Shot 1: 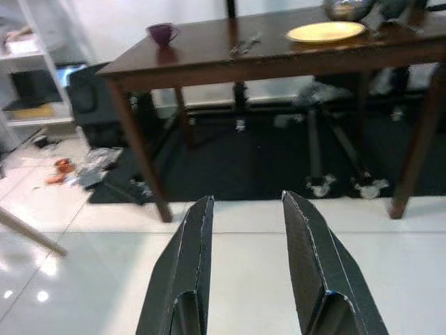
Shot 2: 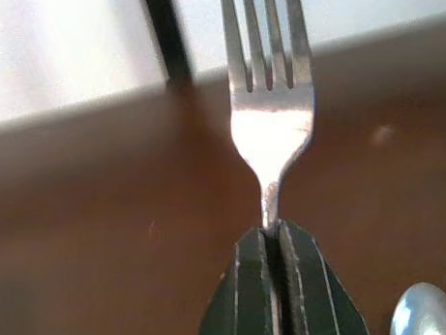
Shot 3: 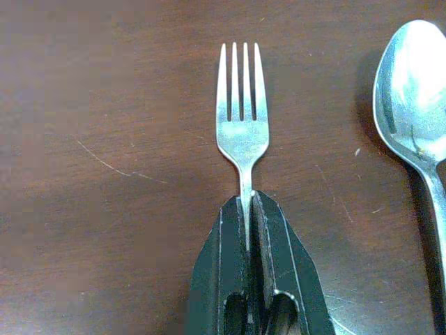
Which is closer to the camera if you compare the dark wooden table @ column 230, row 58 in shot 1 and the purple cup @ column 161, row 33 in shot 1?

the dark wooden table

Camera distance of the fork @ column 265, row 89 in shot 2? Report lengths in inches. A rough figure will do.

5 inches

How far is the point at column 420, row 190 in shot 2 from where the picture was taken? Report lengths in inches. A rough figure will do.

12 inches

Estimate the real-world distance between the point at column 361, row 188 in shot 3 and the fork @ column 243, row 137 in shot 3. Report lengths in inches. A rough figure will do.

2 inches

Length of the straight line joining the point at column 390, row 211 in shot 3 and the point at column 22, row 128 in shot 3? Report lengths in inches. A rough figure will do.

7 inches

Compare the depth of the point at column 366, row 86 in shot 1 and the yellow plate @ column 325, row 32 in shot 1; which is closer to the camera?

the yellow plate @ column 325, row 32 in shot 1

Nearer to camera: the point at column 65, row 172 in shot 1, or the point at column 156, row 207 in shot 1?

the point at column 156, row 207 in shot 1

